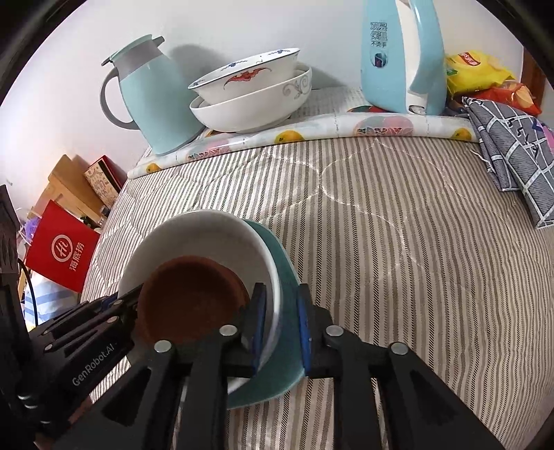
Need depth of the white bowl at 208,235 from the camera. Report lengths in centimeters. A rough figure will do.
I'd say 13 cm.

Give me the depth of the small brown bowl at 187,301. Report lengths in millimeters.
Around 117 mm.

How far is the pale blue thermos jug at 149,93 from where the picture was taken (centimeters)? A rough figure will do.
That's 25 cm.

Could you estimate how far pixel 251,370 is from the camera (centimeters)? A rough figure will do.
6 cm or so.

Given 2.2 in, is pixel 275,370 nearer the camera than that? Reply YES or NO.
NO

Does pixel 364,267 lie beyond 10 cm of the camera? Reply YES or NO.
YES

